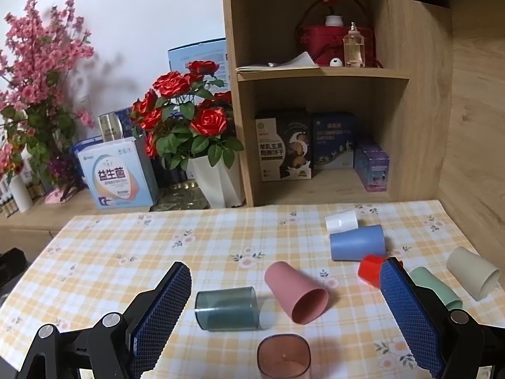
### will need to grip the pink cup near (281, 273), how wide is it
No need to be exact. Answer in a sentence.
The physical width of the pink cup near (281, 273) comes out to 6 cm.

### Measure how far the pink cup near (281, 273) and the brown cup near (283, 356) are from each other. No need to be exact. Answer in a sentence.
The Euclidean distance from the pink cup near (281, 273) to the brown cup near (283, 356) measures 14 cm.

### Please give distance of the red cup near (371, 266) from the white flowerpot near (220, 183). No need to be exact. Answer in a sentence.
The direct distance between the red cup near (371, 266) and the white flowerpot near (220, 183) works out to 45 cm.

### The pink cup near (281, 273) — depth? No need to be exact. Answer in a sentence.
The estimated depth of the pink cup near (281, 273) from the camera is 42 cm.

